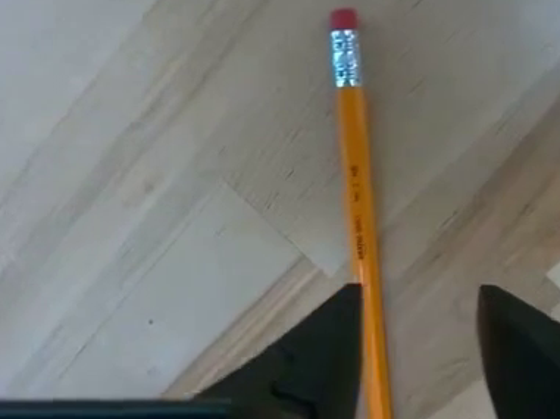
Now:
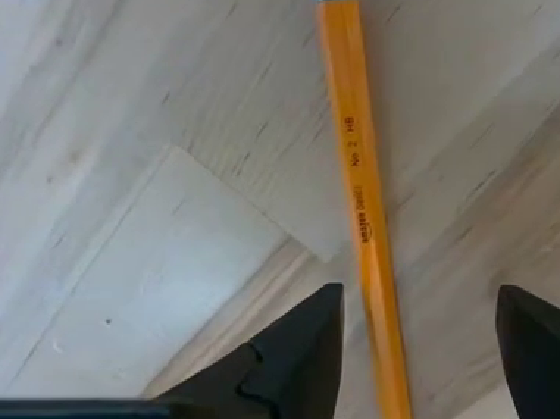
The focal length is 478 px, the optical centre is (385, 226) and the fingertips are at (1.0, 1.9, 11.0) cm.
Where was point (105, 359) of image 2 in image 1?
[143, 356]
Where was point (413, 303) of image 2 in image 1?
[396, 312]
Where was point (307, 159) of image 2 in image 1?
[321, 196]
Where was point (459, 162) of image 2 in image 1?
[432, 202]
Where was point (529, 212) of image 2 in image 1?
[484, 242]
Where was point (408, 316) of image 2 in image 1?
[391, 324]
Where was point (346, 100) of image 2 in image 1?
[352, 155]
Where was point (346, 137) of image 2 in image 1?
[351, 180]
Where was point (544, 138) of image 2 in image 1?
[491, 189]
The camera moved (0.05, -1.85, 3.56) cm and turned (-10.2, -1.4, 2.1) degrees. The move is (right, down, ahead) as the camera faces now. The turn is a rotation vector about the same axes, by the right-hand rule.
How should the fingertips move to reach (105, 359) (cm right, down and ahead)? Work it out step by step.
In image 1: (143, 356)
Lens distortion: small
With the camera's turn undone = (143, 356) rotated by (10.2, 1.4, -2.1) degrees = (168, 275)
Parallax in y = 275 − 359 = -84 px
Pixels from centre = 275 − 226 = 49 px
Depth = (focal length × move down − pixels from centre × move ahead) / parallax = (478 × (-1.85) − 49 × 3.56) / (-84) = (-884.3 − 174.44) / (-84) = -1058.74 / (-84) = 12.6 cm
Right of the camera ≈ -7.5 cm
Down from the camera ≈ 3.6 cm
Offset = (right, down, depth) − fingertips = (-7.5, 3.6, 12.6) − (1.0, 1.9, 11.0) = (-8.5, 1.7, 1.6) cm
Is that point where the fingertips would close? no
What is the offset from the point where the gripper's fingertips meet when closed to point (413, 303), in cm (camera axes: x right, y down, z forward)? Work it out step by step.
In image 1: (396, 312)
Lens distortion: small
With the camera's turn undone = (396, 312) rotated by (10.2, 1.4, -2.1) degrees = (409, 225)
Parallax in y = 225 − 303 = -78 px
Pixels from centre = 225 − 226 = -1 px
Depth = (focal length × move down − pixels from centre × move ahead) / parallax = (478 × (-1.85) − (-1) × 3.56) / (-78) = (-884.3 − (-3.56)) / (-78) = -880.74 / (-78) = 11.3 cm
Right of the camera = (x − centre x) × depth / focal length = (413 − 385) × 11.3 / 478 = 0.7 cm
Down from the camera = (y − centre y) × depth / focal length = (303 − 226) × 11.3 / 478 = 1.8 cm
Offset = (right, down, depth) − fingertips = (0.7, 1.8, 11.3) − (1.0, 1.9, 11.0) = (-0.3, -0.1, 0.3) cm
Is that point where the fingertips would close? yes
